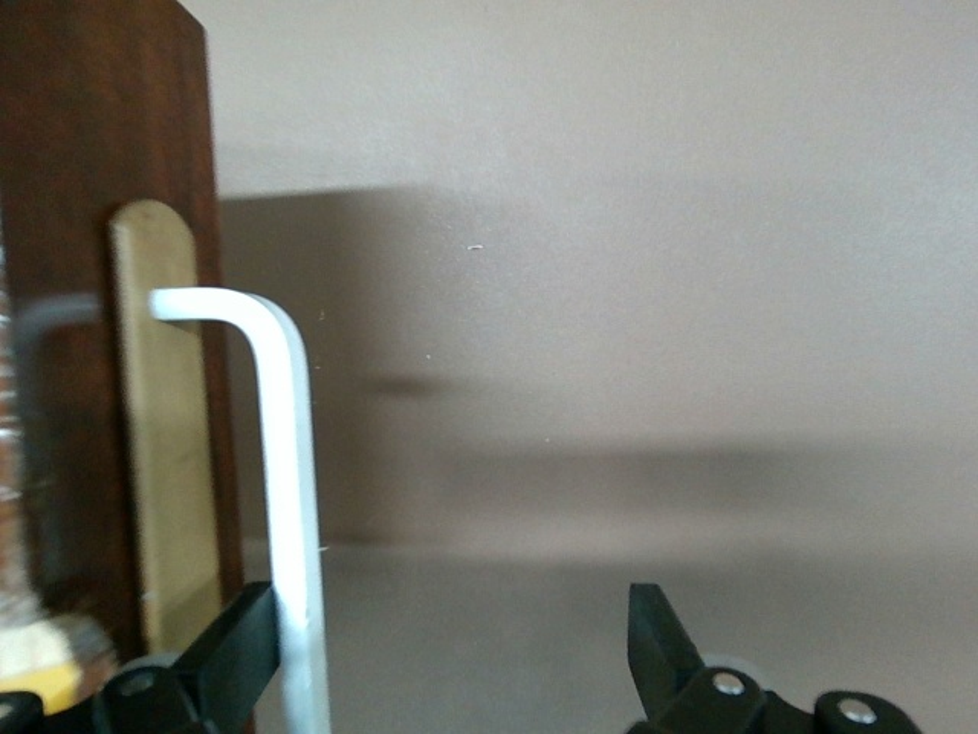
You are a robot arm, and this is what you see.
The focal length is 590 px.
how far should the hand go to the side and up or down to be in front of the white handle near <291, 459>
Move the gripper 3.9 centimetres left and 4.3 centimetres up.
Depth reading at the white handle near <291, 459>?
Looks like 14.3 centimetres.
